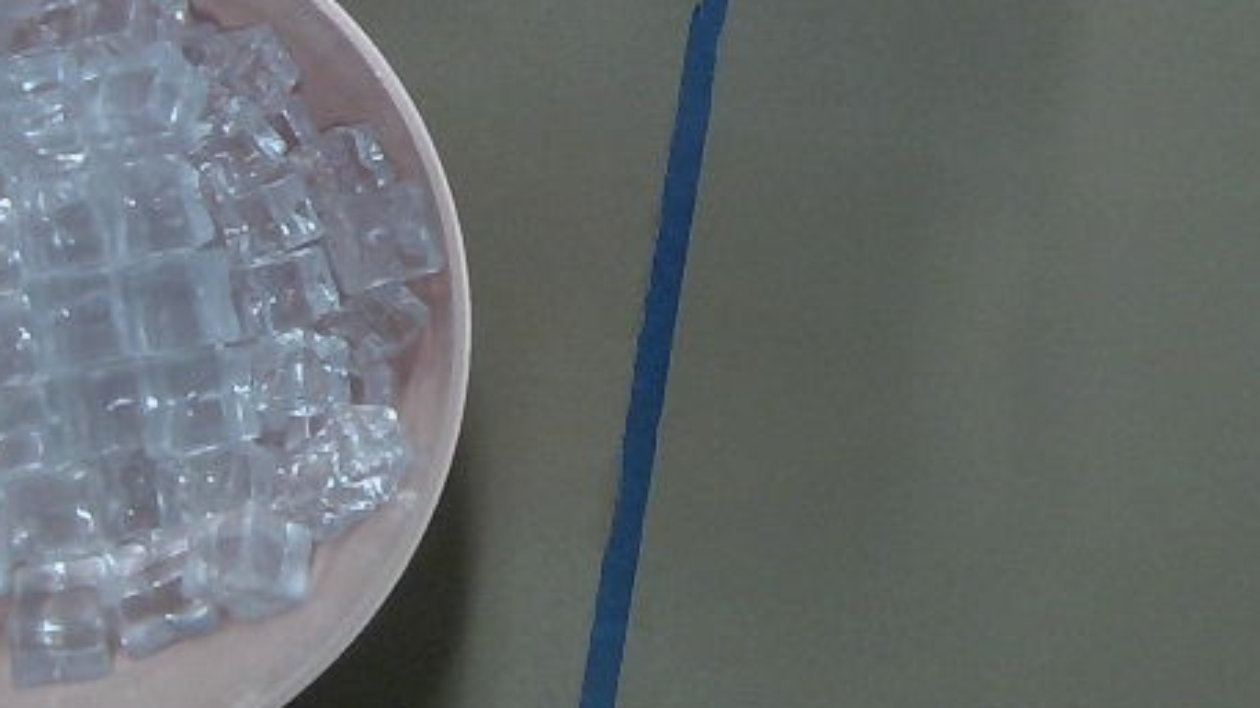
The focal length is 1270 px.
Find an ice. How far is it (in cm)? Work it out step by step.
Pixel: (59, 629)
Edge pixels: (57, 561), (61, 682)
Size in the image = √((61 - 57)² + (682 - 561)²) = 121 px
True size ≈ 2.9 cm
Distance = focal length · true size / size in the image = 1270 · 2.9 / 121 = 30.4 cm
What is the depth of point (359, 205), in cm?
32.8
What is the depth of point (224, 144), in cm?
32.4
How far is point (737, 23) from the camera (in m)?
0.378
